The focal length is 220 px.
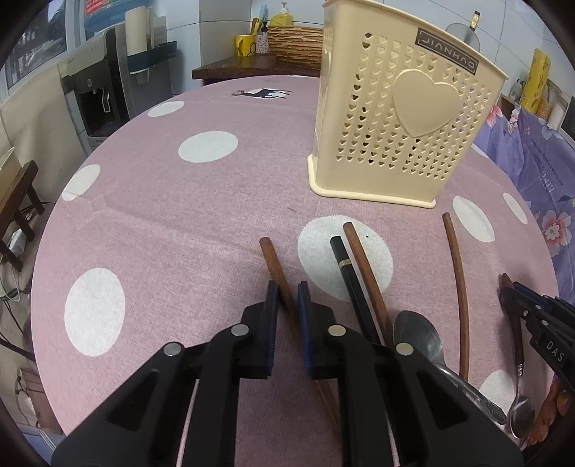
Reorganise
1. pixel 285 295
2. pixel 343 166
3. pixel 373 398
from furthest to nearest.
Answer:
pixel 343 166, pixel 285 295, pixel 373 398

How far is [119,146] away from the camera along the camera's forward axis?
0.753 feet

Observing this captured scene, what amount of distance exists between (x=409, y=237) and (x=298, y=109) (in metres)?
0.251

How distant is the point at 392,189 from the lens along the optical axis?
0.174 metres

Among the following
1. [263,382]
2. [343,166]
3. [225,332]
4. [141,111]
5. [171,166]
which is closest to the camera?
[225,332]

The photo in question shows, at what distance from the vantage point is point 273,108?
11.73 inches

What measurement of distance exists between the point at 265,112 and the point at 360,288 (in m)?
0.272

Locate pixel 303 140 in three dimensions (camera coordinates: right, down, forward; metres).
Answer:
(0.019, -0.106, 0.238)

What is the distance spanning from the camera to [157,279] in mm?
126

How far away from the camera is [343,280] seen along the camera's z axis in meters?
0.137

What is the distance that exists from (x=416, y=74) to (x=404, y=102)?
22mm

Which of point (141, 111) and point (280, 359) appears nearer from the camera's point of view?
point (280, 359)

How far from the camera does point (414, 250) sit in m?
0.155

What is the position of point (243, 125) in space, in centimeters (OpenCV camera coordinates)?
(-5.7, -13.6, 25.5)

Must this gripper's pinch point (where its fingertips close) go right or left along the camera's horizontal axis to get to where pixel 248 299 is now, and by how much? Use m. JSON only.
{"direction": "left", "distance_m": 0.023}

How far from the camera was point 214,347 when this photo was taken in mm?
68

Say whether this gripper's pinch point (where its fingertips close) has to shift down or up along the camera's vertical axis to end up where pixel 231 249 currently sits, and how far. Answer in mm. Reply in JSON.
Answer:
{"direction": "up", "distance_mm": 23}

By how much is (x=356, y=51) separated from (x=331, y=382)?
183 millimetres

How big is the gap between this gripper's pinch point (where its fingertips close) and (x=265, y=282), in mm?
14

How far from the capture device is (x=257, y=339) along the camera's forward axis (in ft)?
0.251

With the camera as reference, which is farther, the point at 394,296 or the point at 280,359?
the point at 394,296

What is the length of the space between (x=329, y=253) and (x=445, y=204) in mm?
157

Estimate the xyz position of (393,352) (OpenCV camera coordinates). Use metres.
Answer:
(0.037, 0.042, 0.062)

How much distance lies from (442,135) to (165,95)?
927 mm

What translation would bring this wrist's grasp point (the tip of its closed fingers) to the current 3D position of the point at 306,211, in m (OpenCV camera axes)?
(0.015, -0.051, 0.040)

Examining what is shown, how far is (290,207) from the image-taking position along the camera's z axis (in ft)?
0.564

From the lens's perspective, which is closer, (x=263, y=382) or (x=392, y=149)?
(x=263, y=382)
